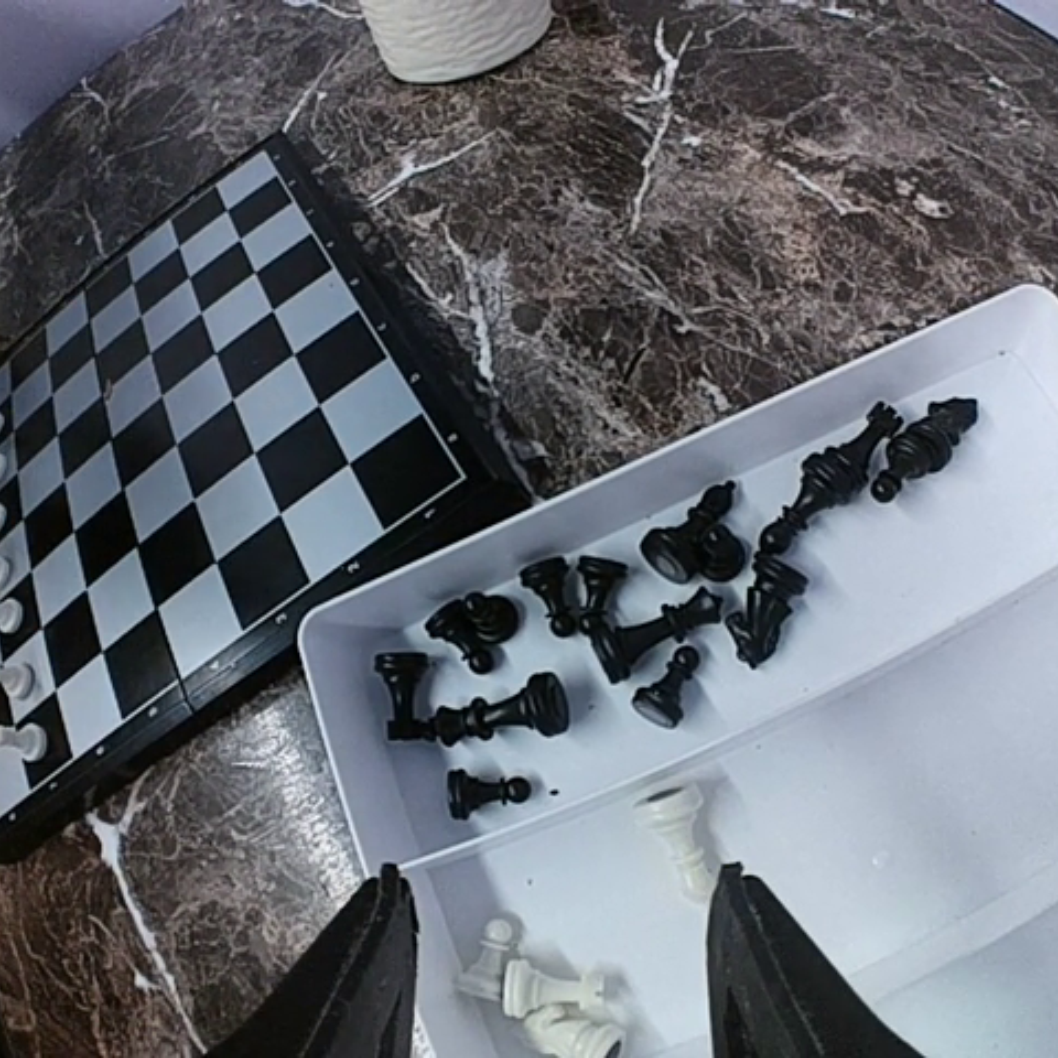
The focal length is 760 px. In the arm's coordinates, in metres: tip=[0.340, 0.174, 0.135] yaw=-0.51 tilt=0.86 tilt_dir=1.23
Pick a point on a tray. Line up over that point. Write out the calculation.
Tray: pixel (1003, 799)
Going straight down, the gripper lands at: (646, 867)
Error right in the image ≈ 0.108 m
Error up in the image ≈ 0.010 m
Image right, in the arm's axes = (cos(yaw), sin(yaw)) = (cos(-0.51), sin(-0.51)) = (0.873, -0.488)
Image up, in the arm's axes = (-sin(yaw), cos(yaw)) = (0.488, 0.873)
Move = error right * image right + error up * image up = 0.108 * (0.873, -0.488) + 0.010 * (0.488, 0.873) = (0.099, -0.044) m
Goal = tip + move = (0.340, 0.174) + (0.099, -0.044) = (0.439, 0.130) m
Length of the move = sqrt(0.099^2 + (-0.044)^2) = 0.108 m
Lined up already (within 0.02 m)? 0.108 >= 0.02, so no
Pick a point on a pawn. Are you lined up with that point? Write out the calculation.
Pawn: pixel (470, 794)
Going straight down, the gripper lands at: (646, 867)
Error right in the image ≈ -0.050 m
Error up in the image ≈ 0.022 m
Image right, in the arm's axes = (cos(yaw), sin(yaw)) = (cos(-0.51), sin(-0.51)) = (0.873, -0.488)
Image up, in the arm's axes = (-sin(yaw), cos(yaw)) = (0.488, 0.873)
Move = error right * image right + error up * image up = -0.050 * (0.873, -0.488) + 0.022 * (0.488, 0.873) = (-0.033, 0.044) m
Goal = tip + move = (0.340, 0.174) + (-0.033, 0.044) = (0.307, 0.218) m
Length of the move = sqrt((-0.033)^2 + 0.044^2) = 0.055 m
Lined up (within 0.02 m)? 0.055 >= 0.02, so no
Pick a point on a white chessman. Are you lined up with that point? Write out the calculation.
White chessman: pixel (29, 739)
Going straight down, the gripper lands at: (646, 867)
Error right in the image ≈ -0.242 m
Error up in the image ≈ 0.030 m
Image right, in the arm's axes = (cos(yaw), sin(yaw)) = (cos(-0.51), sin(-0.51)) = (0.873, -0.488)
Image up, in the arm's axes = (-sin(yaw), cos(yaw)) = (0.488, 0.873)
Move = error right * image right + error up * image up = -0.242 * (0.873, -0.488) + 0.030 * (0.488, 0.873) = (-0.197, 0.144) m
Goal = tip + move = (0.340, 0.174) + (-0.197, 0.144) = (0.143, 0.318) m
Length of the move = sqrt((-0.197)^2 + 0.144^2) = 0.244 m
Lined up (within 0.02 m)? 0.244 >= 0.02, so no
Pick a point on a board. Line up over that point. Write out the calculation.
Board: pixel (239, 435)
Going straight down, the gripper lands at: (646, 867)
Error right in the image ≈ -0.150 m
Error up in the image ≈ 0.154 m
Image right, in the arm's axes = (cos(yaw), sin(yaw)) = (cos(-0.51), sin(-0.51)) = (0.873, -0.488)
Image up, in the arm's axes = (-sin(yaw), cos(yaw)) = (0.488, 0.873)
Move = error right * image right + error up * image up = -0.150 * (0.873, -0.488) + 0.154 * (0.488, 0.873) = (-0.056, 0.208) m
Goal = tip + move = (0.340, 0.174) + (-0.056, 0.208) = (0.284, 0.382) m
Length of the move = sqrt((-0.056)^2 + 0.208^2) = 0.215 m
Lined up already (within 0.02 m)? 0.215 >= 0.02, so no
